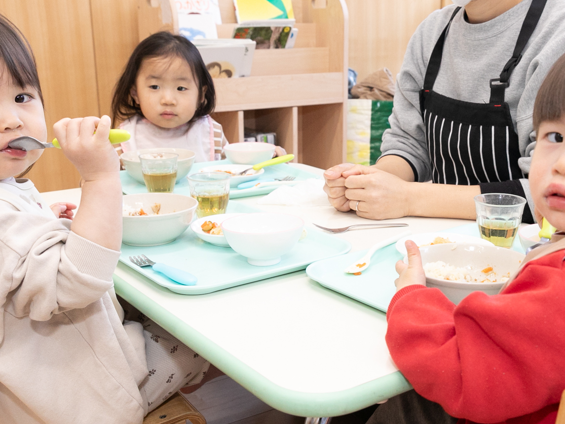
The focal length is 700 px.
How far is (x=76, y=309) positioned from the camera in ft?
3.08

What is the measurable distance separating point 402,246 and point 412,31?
10.4 ft

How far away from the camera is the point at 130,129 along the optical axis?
204cm

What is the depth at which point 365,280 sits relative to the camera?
3.03ft

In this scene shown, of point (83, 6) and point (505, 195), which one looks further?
point (83, 6)

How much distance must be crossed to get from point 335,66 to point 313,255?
2124mm

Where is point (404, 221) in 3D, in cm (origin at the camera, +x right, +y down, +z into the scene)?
(21, 2, 121)

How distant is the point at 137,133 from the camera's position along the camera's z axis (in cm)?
205

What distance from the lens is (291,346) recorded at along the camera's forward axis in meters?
0.76

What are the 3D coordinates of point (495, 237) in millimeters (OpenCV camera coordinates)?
(307, 37, 985)

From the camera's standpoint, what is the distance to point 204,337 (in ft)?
2.58

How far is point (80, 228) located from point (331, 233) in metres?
0.44

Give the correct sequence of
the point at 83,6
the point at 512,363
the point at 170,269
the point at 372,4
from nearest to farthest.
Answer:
the point at 512,363, the point at 170,269, the point at 83,6, the point at 372,4

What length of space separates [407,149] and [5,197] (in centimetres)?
97

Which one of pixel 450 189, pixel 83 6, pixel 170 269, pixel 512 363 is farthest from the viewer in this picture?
pixel 83 6

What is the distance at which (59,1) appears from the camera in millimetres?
2843

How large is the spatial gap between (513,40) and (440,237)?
1.95 ft

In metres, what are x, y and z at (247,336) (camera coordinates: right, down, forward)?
(-0.04, 0.14, 0.79)

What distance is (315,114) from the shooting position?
10.4 feet

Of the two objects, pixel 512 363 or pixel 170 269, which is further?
pixel 170 269

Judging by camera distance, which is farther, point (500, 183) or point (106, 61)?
point (106, 61)

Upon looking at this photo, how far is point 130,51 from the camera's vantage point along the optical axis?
303 centimetres

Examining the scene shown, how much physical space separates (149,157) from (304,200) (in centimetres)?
31
